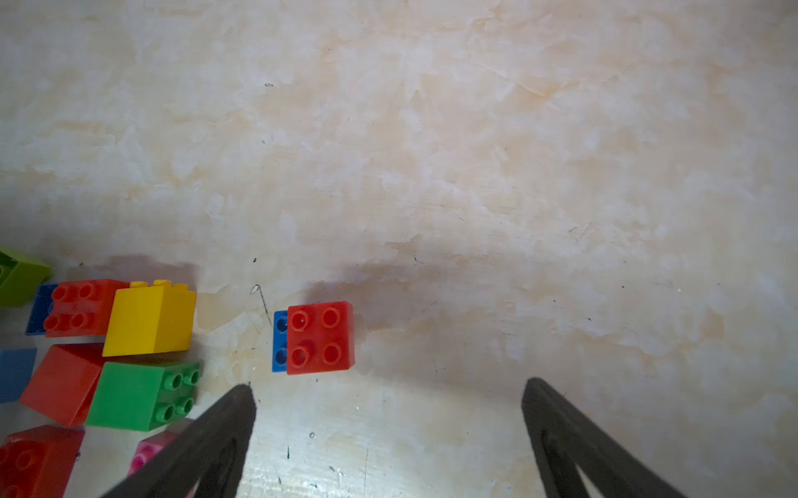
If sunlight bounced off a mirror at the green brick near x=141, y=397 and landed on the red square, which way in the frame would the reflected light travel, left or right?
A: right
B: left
A
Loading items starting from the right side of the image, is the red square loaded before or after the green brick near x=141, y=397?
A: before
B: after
A
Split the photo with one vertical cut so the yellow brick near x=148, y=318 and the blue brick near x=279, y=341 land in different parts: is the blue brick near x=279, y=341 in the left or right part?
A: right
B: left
A
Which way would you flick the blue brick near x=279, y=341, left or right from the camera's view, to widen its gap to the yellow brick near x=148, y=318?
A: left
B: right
B
